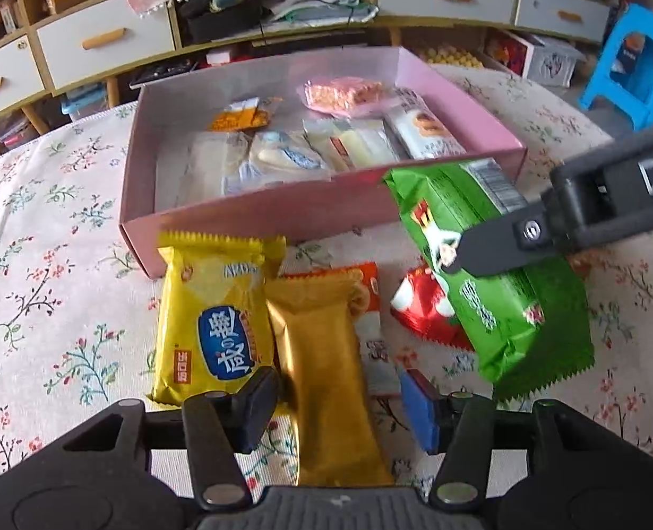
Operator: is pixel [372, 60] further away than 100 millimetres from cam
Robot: yep
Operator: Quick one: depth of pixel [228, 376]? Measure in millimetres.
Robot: 155 millimetres
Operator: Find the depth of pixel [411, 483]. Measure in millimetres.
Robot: 142 millimetres
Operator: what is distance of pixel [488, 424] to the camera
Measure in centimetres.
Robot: 8.1 centimetres
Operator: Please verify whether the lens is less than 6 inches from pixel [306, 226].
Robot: nope
